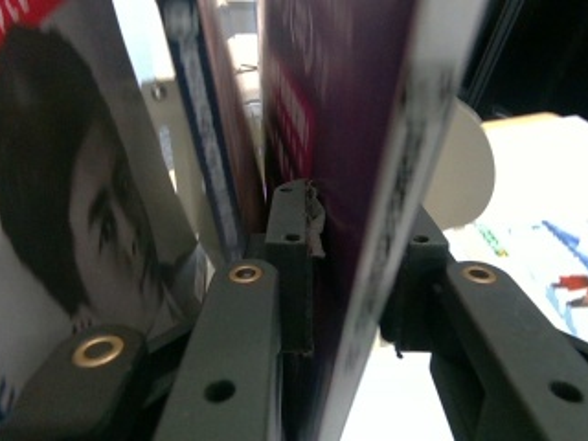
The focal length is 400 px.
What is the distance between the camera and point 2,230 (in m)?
0.107

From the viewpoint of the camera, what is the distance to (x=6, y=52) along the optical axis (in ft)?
0.383

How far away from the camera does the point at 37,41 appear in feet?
0.433

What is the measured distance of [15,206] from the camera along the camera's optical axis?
0.372 ft

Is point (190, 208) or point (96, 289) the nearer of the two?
point (96, 289)

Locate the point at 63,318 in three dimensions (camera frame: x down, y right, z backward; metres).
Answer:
(0.032, -0.074, -0.130)

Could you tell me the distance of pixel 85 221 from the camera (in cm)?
15.0

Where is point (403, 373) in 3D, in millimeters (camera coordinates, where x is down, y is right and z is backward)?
(109, 78, -280)

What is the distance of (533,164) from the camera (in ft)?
1.661

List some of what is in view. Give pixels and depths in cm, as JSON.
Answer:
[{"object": "red-covered magazine", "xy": [26, 184], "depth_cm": 11.9}]

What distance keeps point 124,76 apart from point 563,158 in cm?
55.6

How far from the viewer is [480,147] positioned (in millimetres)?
213

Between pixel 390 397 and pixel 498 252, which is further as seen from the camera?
pixel 498 252

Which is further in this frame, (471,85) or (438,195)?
(471,85)

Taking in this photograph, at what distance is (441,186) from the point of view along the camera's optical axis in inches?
9.62

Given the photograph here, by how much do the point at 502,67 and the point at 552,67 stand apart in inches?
6.89

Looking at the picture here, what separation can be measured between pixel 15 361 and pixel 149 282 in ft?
0.335

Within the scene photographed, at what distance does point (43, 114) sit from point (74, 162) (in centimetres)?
2.1
